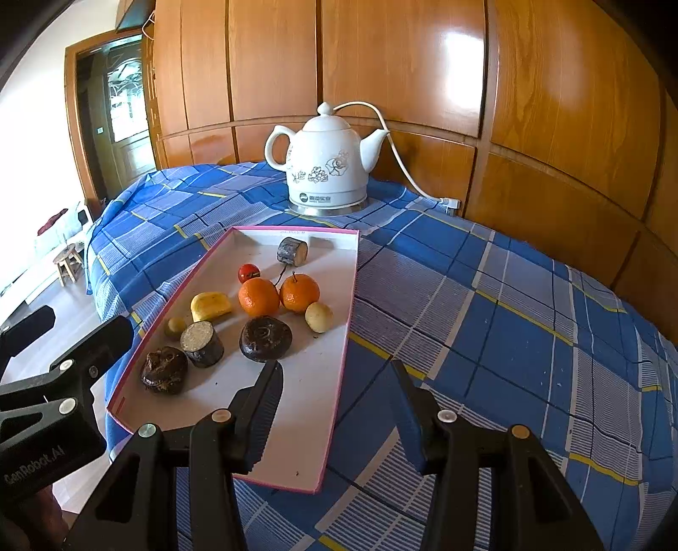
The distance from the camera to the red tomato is 28.6 cm.
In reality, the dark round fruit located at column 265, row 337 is 4.3 cm wide.
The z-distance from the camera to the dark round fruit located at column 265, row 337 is 21.3 cm.
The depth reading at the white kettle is 38.3 cm.
